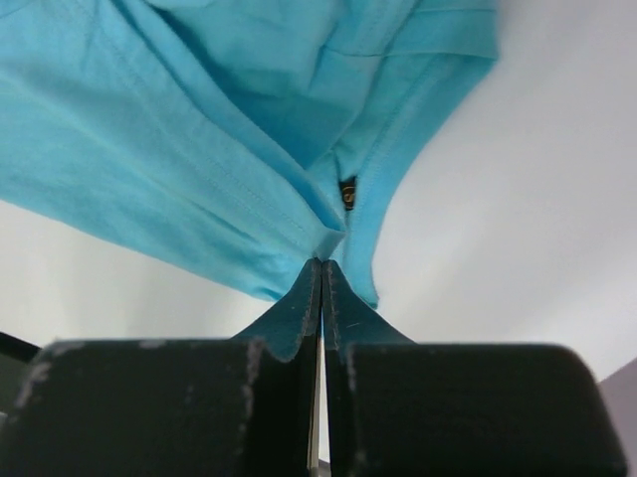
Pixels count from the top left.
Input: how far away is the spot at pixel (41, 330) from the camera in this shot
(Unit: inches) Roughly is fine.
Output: roughly 14 in
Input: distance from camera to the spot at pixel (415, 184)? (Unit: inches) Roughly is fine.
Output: roughly 8 in
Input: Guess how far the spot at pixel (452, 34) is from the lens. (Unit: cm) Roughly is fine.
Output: roughly 16 cm
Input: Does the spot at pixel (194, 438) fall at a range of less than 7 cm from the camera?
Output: yep
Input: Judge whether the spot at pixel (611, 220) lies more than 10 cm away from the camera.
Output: yep
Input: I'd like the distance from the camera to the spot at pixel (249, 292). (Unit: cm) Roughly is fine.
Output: roughly 27 cm
